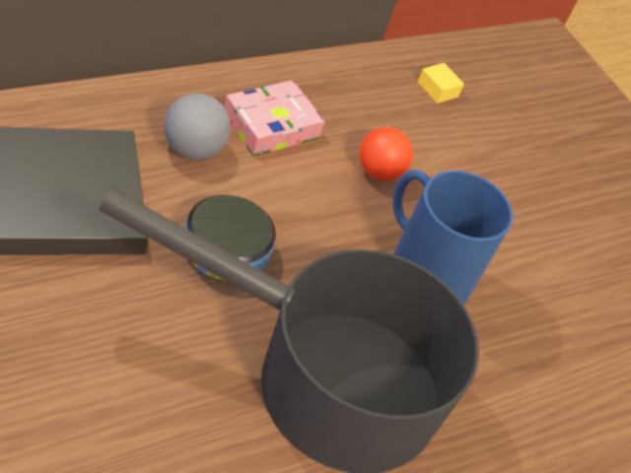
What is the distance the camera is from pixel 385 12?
5.747ft

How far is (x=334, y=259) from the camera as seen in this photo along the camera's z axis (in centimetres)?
89.9

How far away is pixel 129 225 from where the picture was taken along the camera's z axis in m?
0.84

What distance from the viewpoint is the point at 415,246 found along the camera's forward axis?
0.97 m

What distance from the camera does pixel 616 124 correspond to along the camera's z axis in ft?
4.19

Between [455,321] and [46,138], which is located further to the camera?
[46,138]

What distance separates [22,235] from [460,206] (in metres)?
0.41

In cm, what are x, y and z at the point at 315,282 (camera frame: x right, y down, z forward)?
(0.0, 4.0, 90.9)

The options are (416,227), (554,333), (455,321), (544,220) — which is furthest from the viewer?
(544,220)

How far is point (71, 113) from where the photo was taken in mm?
1059

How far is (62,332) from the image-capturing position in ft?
2.91

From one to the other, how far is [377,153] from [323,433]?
34.4 cm

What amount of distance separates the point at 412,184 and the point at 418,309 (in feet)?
0.71

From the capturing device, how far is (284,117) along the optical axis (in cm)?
109.4

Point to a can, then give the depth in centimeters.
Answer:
(234, 229), 96.5 centimeters

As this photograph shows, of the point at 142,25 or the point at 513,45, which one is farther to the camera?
the point at 142,25

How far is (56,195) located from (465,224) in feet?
1.30

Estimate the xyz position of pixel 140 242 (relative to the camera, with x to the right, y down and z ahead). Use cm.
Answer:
(-16.1, 0.6, 94.9)

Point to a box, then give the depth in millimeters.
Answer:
(273, 117), 1090 millimeters
